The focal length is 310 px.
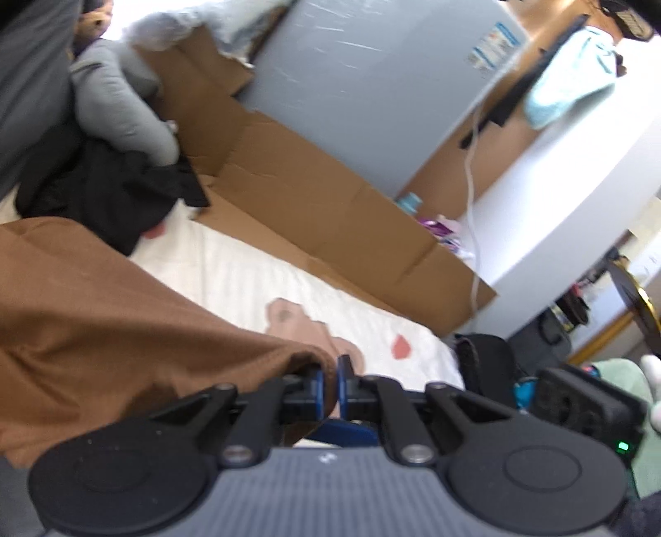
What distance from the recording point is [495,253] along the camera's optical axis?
29.02 inches

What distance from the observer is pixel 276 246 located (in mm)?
658

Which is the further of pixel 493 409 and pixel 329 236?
pixel 329 236

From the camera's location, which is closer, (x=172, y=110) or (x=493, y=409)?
(x=493, y=409)

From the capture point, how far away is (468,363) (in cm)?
68.3

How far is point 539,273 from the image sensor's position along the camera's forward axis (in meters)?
0.67

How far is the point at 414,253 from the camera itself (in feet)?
2.27

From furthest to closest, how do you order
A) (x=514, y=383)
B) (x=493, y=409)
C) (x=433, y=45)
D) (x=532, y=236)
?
(x=514, y=383) → (x=532, y=236) → (x=433, y=45) → (x=493, y=409)

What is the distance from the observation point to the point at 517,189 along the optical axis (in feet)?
2.43

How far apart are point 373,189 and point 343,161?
0.294 ft

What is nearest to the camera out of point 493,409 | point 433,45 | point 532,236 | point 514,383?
point 493,409

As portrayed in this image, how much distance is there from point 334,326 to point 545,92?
2.915ft

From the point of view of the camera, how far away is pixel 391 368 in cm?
59.4

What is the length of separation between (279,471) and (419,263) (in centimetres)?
69.4

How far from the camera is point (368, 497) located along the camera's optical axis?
0.05m

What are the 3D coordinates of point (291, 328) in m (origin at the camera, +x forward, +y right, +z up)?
(0.498, -0.062, -0.063)

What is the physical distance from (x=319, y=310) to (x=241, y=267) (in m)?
0.17

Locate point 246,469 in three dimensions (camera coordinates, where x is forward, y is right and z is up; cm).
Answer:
(5.3, -1.7, -3.7)

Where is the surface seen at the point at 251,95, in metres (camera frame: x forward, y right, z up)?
(0.528, -0.163, 0.409)

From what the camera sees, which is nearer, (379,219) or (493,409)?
(493,409)

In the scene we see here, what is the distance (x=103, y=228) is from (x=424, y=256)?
0.64 metres

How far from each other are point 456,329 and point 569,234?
1.373 ft

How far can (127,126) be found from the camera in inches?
12.21
